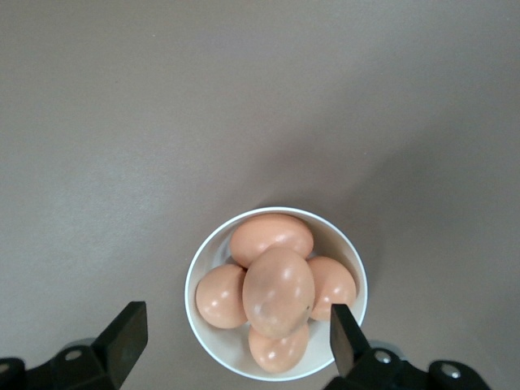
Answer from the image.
In this image, should the gripper shift left or right to widen the gap between itself and the bowl located at [226, 345]?
right
Answer down or up: on screen, which way is the brown egg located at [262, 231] from the bowl located at [226, 345]?
up
If the robot moves its gripper to the left, does the gripper head away from the brown egg?
yes
